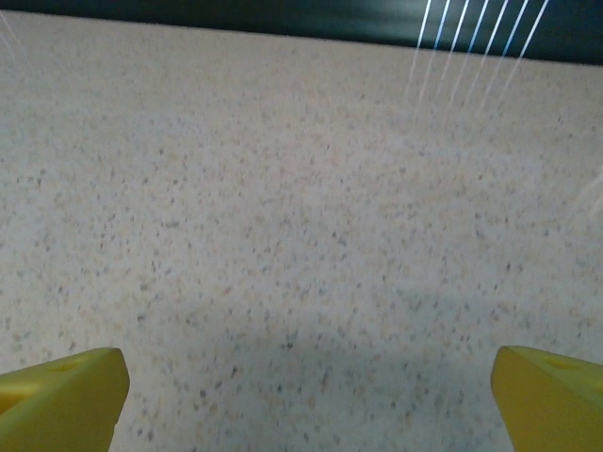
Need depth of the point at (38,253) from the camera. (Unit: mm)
203 mm
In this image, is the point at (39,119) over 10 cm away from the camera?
yes
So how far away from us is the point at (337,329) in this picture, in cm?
18 cm
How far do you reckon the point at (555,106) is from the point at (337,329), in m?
0.30 m
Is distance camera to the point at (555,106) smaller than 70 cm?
yes
